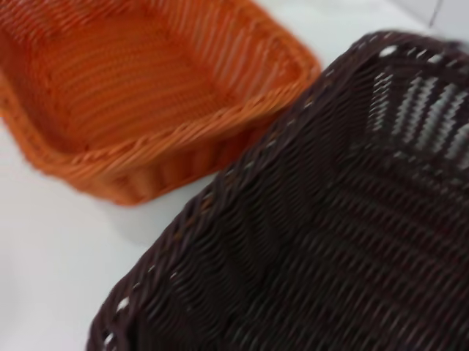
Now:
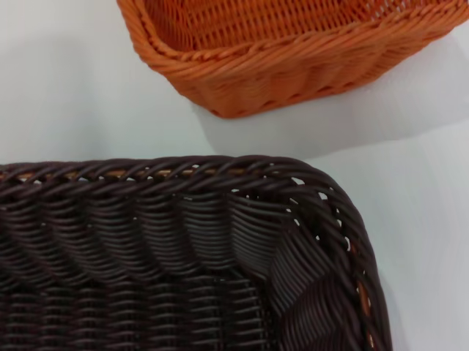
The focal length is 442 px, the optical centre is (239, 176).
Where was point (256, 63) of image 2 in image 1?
[144, 154]
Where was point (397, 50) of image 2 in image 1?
[263, 126]
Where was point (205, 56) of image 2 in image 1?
[95, 156]
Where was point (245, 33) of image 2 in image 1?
[132, 129]
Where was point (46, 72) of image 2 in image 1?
out of view
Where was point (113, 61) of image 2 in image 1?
[5, 174]
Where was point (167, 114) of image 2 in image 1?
[67, 215]
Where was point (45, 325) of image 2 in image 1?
out of view
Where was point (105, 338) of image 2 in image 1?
out of view
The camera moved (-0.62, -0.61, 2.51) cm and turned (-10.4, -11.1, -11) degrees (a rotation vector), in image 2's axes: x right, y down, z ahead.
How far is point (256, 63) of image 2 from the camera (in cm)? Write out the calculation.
Same point in image 1: (144, 154)
Lens distortion: small
Without the rotation = (144, 154) rotated by (10.4, 11.1, 11) degrees = (243, 64)
Parallax in x = 243 − 256 = -13 px
Pixels from centre = 243 − 239 = 4 px
Depth = (focal length × move right − pixels from centre × move ahead) ÷ parallax = (442 × (-0.62) − 4 × 2.51) ÷ (-13) = (-274.04 − 10.04) ÷ (-13) = -284.08 ÷ (-13) = 21.9 cm
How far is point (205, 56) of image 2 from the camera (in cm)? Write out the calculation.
Same point in image 1: (95, 156)
Lens distortion: small
Without the rotation = (95, 156) rotated by (10.4, 11.1, 11) degrees = (196, 58)
Parallax in x = 196 − 205 = -9 px, too small to triangulate
Estimated depth ≈ 21.5 cm
